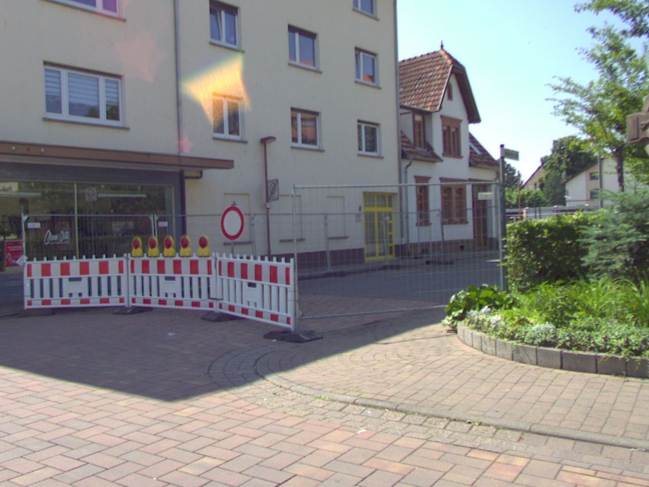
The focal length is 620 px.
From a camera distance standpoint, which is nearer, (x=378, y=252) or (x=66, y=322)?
(x=66, y=322)

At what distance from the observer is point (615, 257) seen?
8188 mm

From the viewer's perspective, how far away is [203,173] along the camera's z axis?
18344 mm

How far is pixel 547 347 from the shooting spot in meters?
6.51

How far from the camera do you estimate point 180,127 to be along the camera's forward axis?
1749 cm

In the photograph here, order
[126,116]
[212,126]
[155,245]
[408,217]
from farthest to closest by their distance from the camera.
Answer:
[408,217] > [212,126] > [126,116] > [155,245]

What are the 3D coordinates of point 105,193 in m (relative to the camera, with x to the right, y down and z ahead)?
(-6.26, -1.38, 17.20)

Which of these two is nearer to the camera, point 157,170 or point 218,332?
point 218,332

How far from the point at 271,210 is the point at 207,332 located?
11.4 m

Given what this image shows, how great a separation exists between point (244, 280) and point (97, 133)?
7.90 m

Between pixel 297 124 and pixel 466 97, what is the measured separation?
12211 mm

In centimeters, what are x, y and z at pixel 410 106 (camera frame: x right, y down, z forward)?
(404, -638, 3094)

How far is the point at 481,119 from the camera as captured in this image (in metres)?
33.5

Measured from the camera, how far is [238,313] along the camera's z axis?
32.8 feet

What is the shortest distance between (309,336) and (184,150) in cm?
1055

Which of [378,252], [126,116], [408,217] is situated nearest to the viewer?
[126,116]

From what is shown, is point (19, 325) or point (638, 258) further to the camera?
point (19, 325)

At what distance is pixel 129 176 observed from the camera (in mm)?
16087

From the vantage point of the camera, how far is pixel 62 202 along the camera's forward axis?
19.3 m

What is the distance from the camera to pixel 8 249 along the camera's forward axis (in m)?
17.9

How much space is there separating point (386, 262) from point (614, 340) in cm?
1661

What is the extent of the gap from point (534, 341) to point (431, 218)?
77.2 feet

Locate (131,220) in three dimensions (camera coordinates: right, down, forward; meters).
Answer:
(-5.56, -0.63, 17.51)
